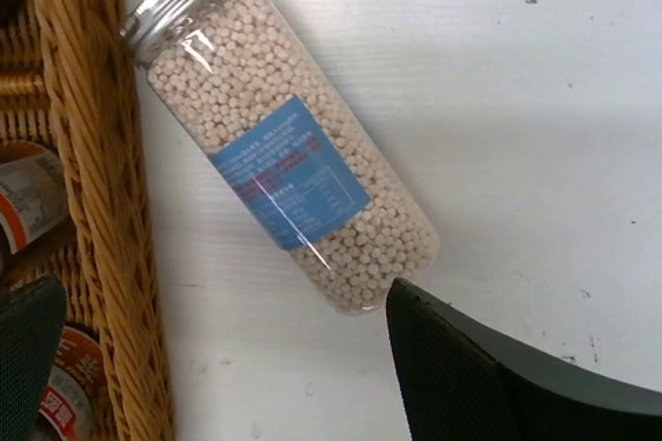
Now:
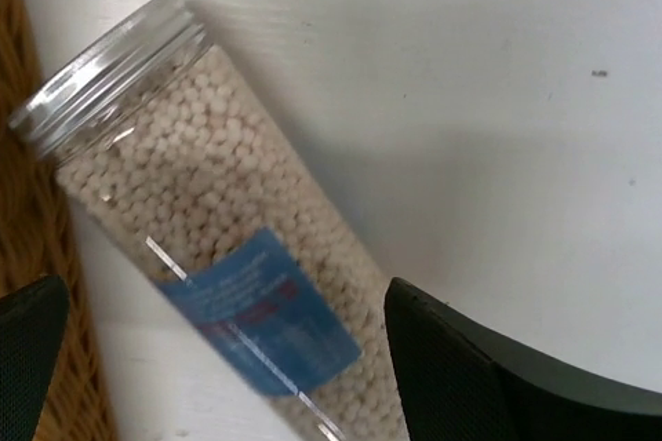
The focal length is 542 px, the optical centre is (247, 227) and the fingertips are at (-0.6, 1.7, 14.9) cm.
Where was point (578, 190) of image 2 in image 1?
[529, 95]
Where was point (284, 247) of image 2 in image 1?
[309, 113]
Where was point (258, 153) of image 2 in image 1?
[288, 51]
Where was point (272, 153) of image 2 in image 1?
[298, 53]
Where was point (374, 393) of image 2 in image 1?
[382, 238]
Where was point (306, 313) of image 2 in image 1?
[327, 163]
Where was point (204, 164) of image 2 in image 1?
[251, 60]
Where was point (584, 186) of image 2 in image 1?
[533, 91]
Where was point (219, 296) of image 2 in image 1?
[264, 149]
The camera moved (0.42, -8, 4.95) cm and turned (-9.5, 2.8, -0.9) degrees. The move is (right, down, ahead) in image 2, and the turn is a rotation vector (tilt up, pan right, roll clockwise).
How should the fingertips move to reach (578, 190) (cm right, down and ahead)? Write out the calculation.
In image 1: (529, 95)
Lens distortion: small
With the camera's turn undone = (529, 95) rotated by (9.5, -2.8, 0.9) degrees = (513, 4)
Disparity in y = 4 - 190 = -186 px
Pixels from centre = 4 - 227 = -223 px
Depth = (focal length × move down - pixels from centre × move ahead) / disparity = (542 × (-8) - (-223) × 4.95) / (-186) = (-4336 - (-1103.85)) / (-186) = -3232.15 / (-186) = 17.4 cm
Right of the camera ≈ 10.8 cm
Down from the camera ≈ -1.2 cm
From the fingertips = (right, down, depth) - fingertips = (10.8, -1.2, 17.4) - (-0.6, 1.7, 14.9) = (11.4, -2.9, 2.5) cm
Between the fingers? no
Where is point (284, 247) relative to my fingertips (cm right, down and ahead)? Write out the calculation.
In image 1: (309, 113)
Lens distortion: small
With the camera's turn undone = (309, 113) rotated by (9.5, -2.8, 0.9) degrees = (287, 16)
Disparity in y = 16 - 247 = -231 px
Pixels from centre = 16 - 227 = -211 px
Depth = (focal length × move down - pixels from centre × move ahead) / disparity = (542 × (-8) - (-211) × 4.95) / (-231) = (-4336 - (-1044.45)) / (-231) = -3291.55 / (-231) = 14.2 cm
Right of the camera = (x - centre x) × depth / focal length = (284 - 247) × 14.2 / 542 = 1.0 cm
Down from the camera = (y - centre y) × depth / focal length = (247 - 227) × 14.2 / 542 = 0.5 cm
From the fingertips = (right, down, depth) - fingertips = (1.0, 0.5, 14.2) - (-0.6, 1.7, 14.9) = (1.6, -1.2, -0.7) cm
Between the fingers? maybe
